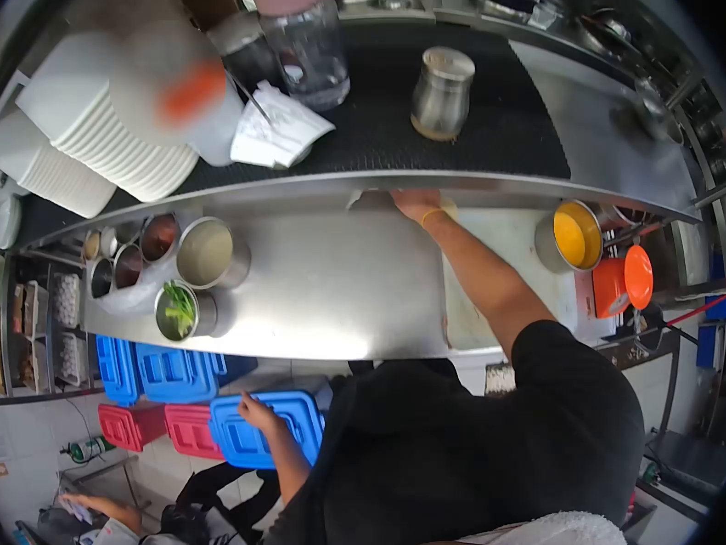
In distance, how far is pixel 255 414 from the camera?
0.552m

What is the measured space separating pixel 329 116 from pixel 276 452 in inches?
24.63

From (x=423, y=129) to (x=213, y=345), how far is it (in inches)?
27.90

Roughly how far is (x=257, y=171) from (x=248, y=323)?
0.503 meters

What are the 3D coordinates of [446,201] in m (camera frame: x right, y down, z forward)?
(0.204, -0.170, 0.647)

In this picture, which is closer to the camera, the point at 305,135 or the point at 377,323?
the point at 305,135

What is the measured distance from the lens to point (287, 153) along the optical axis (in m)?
0.230

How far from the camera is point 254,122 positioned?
0.801 ft

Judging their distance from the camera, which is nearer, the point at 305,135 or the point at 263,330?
the point at 305,135

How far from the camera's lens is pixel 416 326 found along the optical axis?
2.155 ft

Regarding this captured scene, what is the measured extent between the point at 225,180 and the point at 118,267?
67.2 centimetres

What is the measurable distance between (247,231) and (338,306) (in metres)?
0.323

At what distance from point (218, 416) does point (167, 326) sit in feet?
1.637

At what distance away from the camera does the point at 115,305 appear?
0.615 meters

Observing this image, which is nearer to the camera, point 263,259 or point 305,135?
point 305,135

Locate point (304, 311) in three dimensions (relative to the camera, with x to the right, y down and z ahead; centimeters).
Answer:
(-14.4, 9.7, 68.7)

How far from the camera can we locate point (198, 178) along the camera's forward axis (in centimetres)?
29.2

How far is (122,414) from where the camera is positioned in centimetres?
102.6

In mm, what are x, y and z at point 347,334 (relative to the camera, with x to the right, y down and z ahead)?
(-36, 148, 667)

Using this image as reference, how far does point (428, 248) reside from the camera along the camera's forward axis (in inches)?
26.53

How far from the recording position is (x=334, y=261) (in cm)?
69.5
